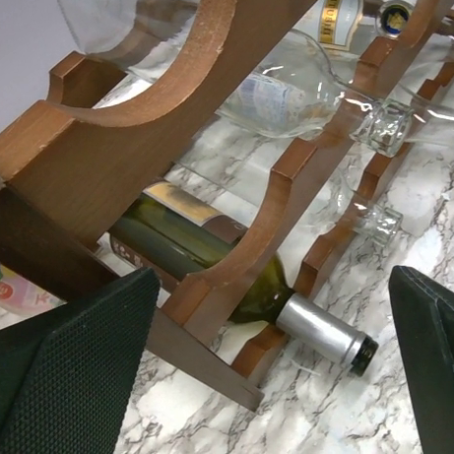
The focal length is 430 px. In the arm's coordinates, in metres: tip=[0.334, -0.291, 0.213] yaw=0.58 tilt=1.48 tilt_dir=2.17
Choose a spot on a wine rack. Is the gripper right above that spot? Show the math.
Wine rack: pixel (29, 190)
Spot straight below the gripper: (328, 398)
Offset right in the picture ≈ -0.047 m
Offset up in the picture ≈ -0.004 m
Picture right, in the arm's axes = (cos(yaw), sin(yaw)) = (cos(0.58), sin(0.58)) = (0.836, 0.548)
Picture up, in the arm's axes = (-sin(yaw), cos(yaw)) = (-0.548, 0.836)
Move = offset right × picture right + offset up × picture up = -0.047 × (0.836, 0.548) + (-0.004) × (-0.548, 0.836) = (-0.037, -0.029) m
New position = tip + move = (0.334, -0.291) + (-0.037, -0.029) = (0.297, -0.320) m
Distance to move = √((-0.037)² + (-0.029)²) = 0.047 m
Lined up (within 0.02 m)? 0.047 ≥ 0.02, so no
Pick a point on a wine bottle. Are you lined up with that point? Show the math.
Wine bottle: pixel (173, 236)
Spot straight below the gripper: (328, 398)
Offset right in the picture ≈ -0.098 m
Offset up in the picture ≈ 0.097 m
Picture right, in the arm's axes = (cos(yaw), sin(yaw)) = (cos(0.58), sin(0.58)) = (0.836, 0.548)
Picture up, in the arm's axes = (-sin(yaw), cos(yaw)) = (-0.548, 0.836)
Move = offset right × picture right + offset up × picture up = -0.098 × (0.836, 0.548) + 0.097 × (-0.548, 0.836) = (-0.135, 0.027) m
New position = tip + move = (0.334, -0.291) + (-0.135, 0.027) = (0.199, -0.264) m
Distance to move = √((-0.135)² + 0.027²) = 0.138 m
Lined up (within 0.02 m)? 0.138 ≥ 0.02, so no
